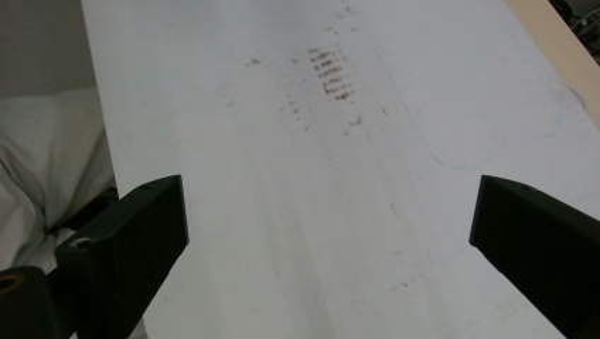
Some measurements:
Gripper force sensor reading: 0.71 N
In this picture, how far from the camera is the small brown stain at 329,69? A rough figure will do.
Answer:
34 centimetres
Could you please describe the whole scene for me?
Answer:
The view looks down at a flat white surface with scattered brown marks and a few faint lines. Two dark gripper fingers reach in from the left and right sides. Pale, crumpled fabric is visible at the left, and a tan strip runs along the upper right.
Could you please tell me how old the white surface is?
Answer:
I can't tell the age of the white surface from a photo.
Report the depth value at the spot at pixel 436,109. A rough figure will do.
Answer:
34 centimetres
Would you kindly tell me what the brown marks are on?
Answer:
The brown marks are on the flat white surface.
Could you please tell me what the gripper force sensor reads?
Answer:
0.71 N
Can you tell if the spot at pixel 304,267 is more than 40 centimetres away from the camera? Reply YES or NO.
Answer:
NO
